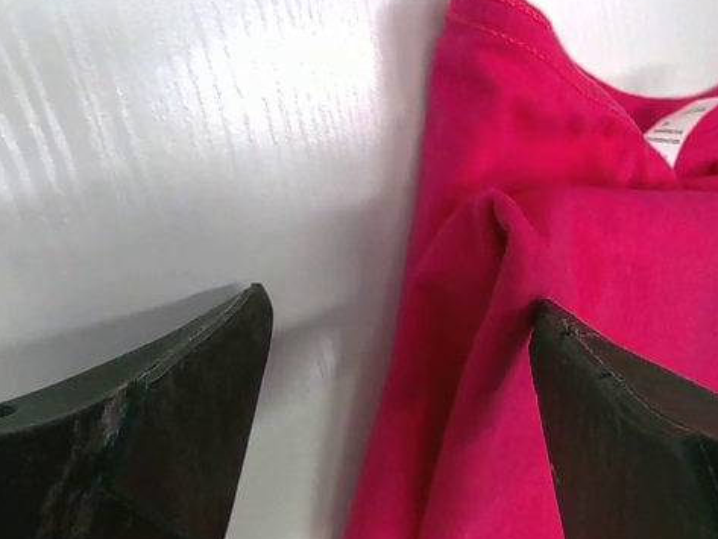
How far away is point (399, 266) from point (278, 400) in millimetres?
50

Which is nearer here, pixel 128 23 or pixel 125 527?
pixel 125 527

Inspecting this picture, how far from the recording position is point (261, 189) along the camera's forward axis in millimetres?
150

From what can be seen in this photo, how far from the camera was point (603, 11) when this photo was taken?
0.644 feet

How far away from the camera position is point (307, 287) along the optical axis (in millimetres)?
161

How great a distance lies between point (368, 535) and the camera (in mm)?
161

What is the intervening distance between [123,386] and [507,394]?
93mm

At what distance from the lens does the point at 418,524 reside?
160 mm

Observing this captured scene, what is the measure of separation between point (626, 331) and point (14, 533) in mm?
174

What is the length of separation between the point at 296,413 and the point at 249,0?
0.107m

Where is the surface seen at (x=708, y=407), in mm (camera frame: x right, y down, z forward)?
(48, 19, 78)

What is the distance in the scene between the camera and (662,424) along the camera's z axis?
71 millimetres

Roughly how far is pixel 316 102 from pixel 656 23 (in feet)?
0.477

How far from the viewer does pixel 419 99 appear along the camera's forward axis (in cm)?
16.7

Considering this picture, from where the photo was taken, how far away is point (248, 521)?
0.165 m

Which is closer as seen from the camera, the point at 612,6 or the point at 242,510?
the point at 242,510

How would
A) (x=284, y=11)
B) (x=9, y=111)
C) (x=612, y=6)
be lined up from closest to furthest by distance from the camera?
1. (x=9, y=111)
2. (x=284, y=11)
3. (x=612, y=6)

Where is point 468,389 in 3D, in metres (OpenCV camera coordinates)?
(0.028, 0.030, 0.149)

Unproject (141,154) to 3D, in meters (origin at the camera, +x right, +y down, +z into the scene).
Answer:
(-0.048, -0.026, 0.136)

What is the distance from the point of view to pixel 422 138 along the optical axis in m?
0.170

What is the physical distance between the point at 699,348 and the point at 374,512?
143mm

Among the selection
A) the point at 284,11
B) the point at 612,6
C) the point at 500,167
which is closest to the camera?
the point at 284,11

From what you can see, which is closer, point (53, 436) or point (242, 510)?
point (53, 436)
